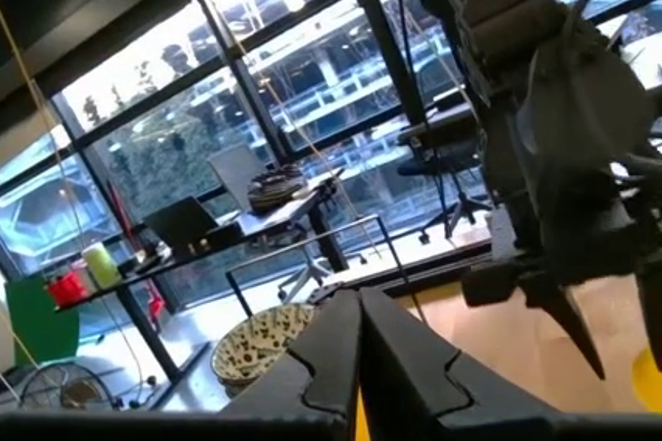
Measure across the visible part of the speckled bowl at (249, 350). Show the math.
Real span ≈ 11.7 cm
Edges: (217, 376), (303, 304)
Span in the image = sqrt((303 - 217)^2 + (376 - 304)^2) = 112 px
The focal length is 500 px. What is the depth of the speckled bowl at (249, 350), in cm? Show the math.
Distance = focal length * real span / span in the image = 500 * 11.7 / 112 = 52.2 cm
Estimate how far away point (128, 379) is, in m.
3.26
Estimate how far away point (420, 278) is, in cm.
75.1
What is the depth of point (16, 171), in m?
3.77
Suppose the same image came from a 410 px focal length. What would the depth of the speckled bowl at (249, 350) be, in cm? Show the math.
Distance = focal length * real span / span in the image = 410 * 11.7 / 112 = 42.8 cm
